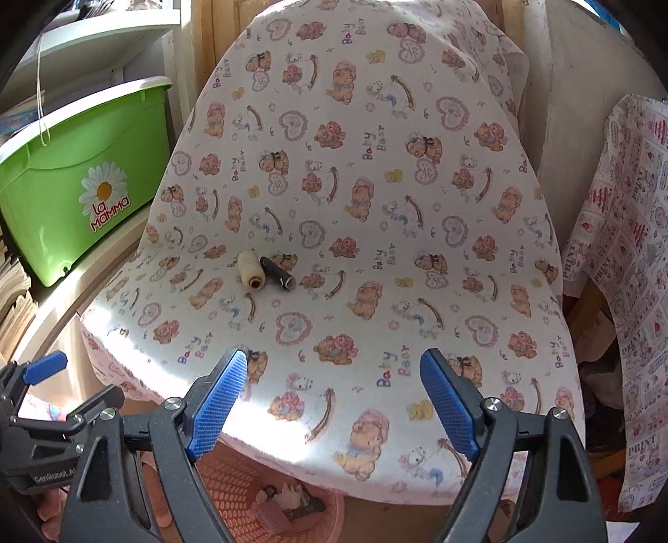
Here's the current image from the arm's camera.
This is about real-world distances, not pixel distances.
(1) What is the distance between pixel (142, 262) and pixel (135, 377), measured point to point? Tell me briefly.
Solution: Estimated: 20.4 centimetres.
(2) Is pixel (334, 221) further back in the scene than pixel (453, 199)?
Solution: yes
(3) Is pixel (530, 340) nearer to the camera than pixel (134, 402), or the other way round? Answer in a sentence.
Solution: Pixel (530, 340) is closer to the camera.
(4) How far is pixel (142, 262) from me, looking through this camera? Tell me briefly.
Solution: 30.6 centimetres.
(5) Compare the depth of pixel (135, 377) and pixel (413, 263). Which is farther? Tell me briefly.
Solution: Pixel (413, 263), by depth.
